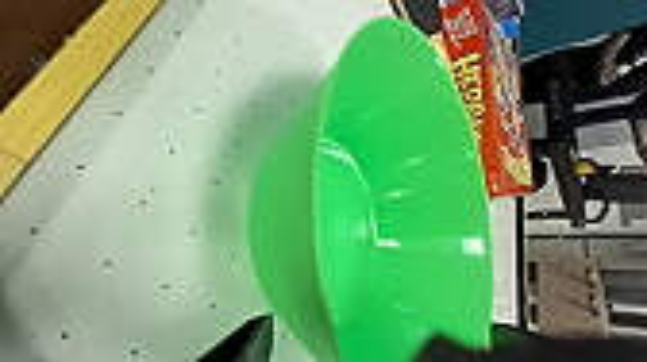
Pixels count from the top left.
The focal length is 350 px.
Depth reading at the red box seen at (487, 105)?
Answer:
Along the camera's viewing axis, the red box seen at (487, 105) is 13.4 inches out.
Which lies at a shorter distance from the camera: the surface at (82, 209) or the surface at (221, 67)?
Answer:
Comparing how far the surface at (82, 209) and the surface at (221, 67) are from the camera, the nearer is the surface at (82, 209).
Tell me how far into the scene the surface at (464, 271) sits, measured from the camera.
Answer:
Looking through the camera, the surface at (464, 271) is about 8.0 inches away.
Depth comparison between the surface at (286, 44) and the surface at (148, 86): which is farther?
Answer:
Between the surface at (148, 86) and the surface at (286, 44), the one that lies farther from the camera is the surface at (286, 44).
